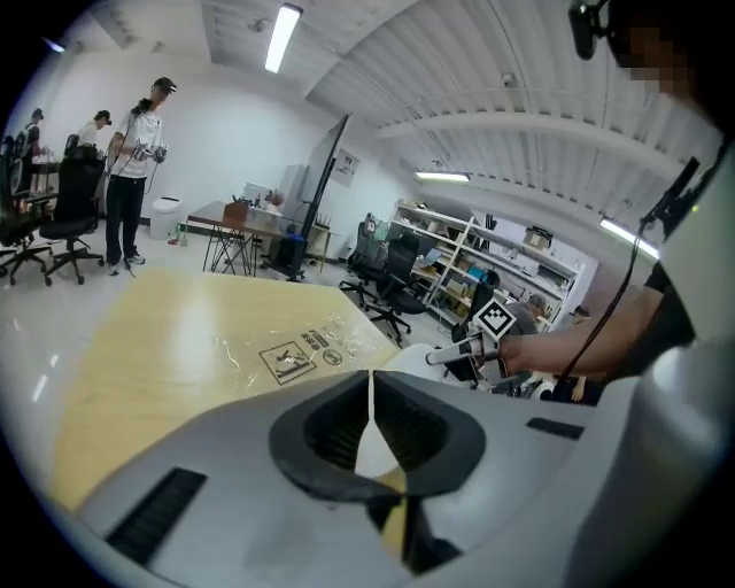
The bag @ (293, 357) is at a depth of 28cm.
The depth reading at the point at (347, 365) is 32cm.
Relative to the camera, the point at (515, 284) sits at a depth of 340cm.
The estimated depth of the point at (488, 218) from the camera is 485cm.
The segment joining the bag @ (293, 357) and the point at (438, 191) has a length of 478cm.
